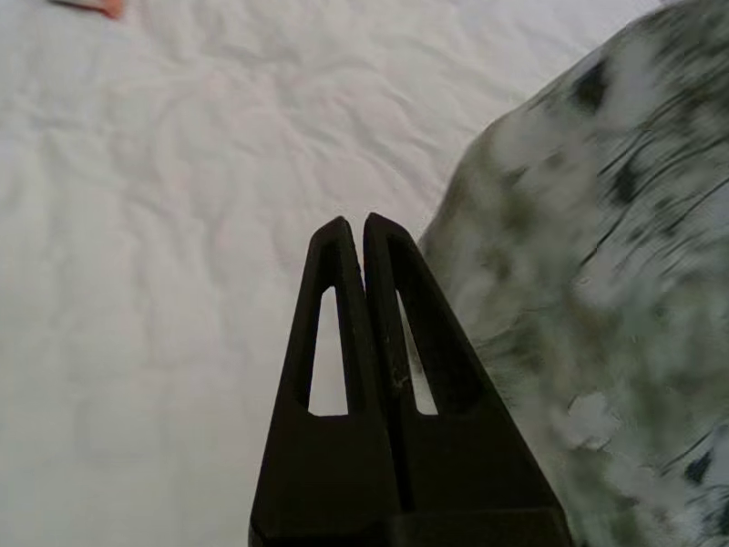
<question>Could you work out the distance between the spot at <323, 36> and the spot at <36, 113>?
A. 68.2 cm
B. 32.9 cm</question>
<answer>B</answer>
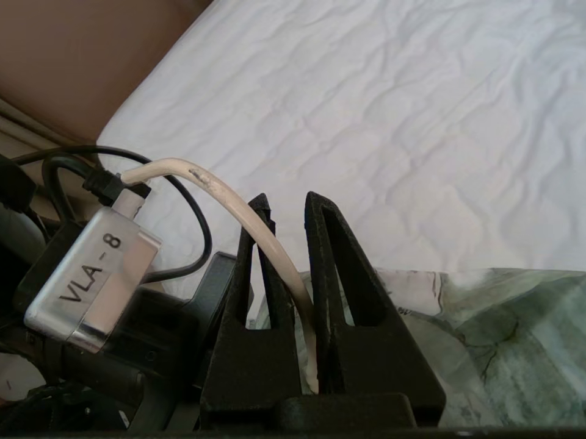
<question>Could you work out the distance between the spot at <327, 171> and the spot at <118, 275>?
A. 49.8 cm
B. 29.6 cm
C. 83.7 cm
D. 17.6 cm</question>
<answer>A</answer>
